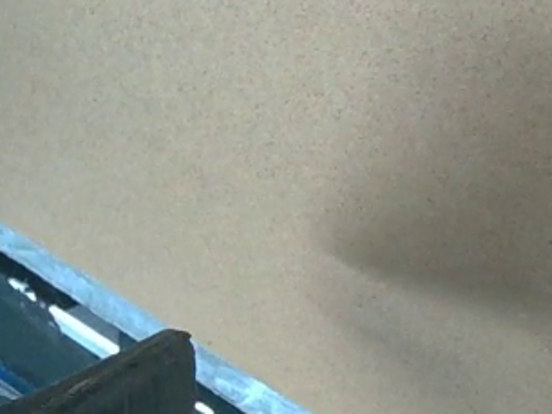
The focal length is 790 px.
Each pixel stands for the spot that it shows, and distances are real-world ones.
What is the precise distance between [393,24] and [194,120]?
59 millimetres

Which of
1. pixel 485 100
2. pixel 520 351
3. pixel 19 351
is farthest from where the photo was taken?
pixel 19 351

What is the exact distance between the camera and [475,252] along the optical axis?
0.152 m

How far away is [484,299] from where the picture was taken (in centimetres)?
15.8

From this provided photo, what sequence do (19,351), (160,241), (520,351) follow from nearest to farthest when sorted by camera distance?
(520,351)
(160,241)
(19,351)

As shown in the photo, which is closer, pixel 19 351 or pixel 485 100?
pixel 485 100

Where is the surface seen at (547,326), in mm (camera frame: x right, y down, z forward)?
(55, 24, 151)

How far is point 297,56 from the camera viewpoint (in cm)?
15.2

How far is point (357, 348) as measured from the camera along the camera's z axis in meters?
0.191

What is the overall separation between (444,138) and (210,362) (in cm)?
11.9

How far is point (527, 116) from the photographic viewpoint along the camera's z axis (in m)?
0.129

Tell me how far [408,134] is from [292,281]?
0.058 m

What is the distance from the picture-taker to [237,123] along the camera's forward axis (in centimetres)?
17.2

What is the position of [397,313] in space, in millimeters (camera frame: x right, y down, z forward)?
(28, 24, 176)

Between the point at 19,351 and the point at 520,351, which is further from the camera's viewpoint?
the point at 19,351

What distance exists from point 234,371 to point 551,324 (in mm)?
106

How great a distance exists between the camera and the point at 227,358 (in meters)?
0.228

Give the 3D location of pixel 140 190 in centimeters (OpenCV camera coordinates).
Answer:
(-3.2, -0.4, 20.6)

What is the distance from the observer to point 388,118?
0.484 ft

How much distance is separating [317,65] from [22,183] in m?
0.116

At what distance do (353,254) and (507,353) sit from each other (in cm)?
4.0

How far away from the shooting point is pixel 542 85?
124mm
